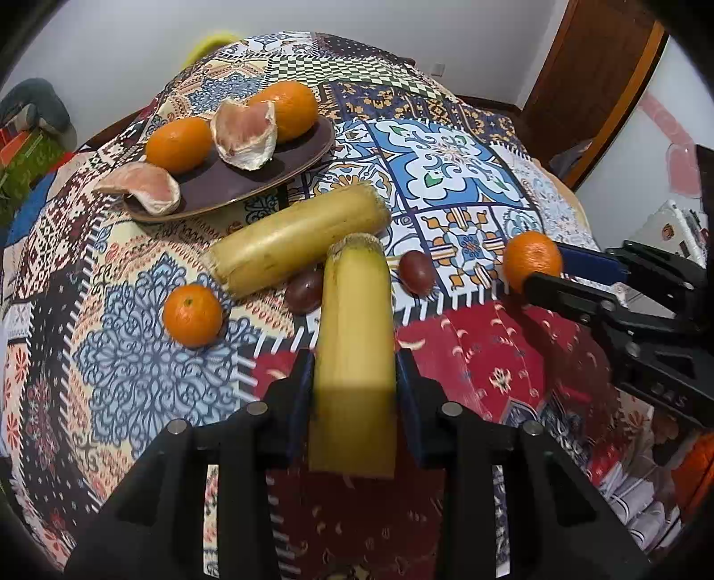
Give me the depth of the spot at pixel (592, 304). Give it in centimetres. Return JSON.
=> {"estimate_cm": 9}
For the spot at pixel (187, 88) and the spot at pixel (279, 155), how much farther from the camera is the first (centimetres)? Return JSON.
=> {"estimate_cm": 7}
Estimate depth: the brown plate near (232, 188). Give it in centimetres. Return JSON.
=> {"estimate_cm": 18}
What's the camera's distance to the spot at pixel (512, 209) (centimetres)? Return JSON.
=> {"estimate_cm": 20}
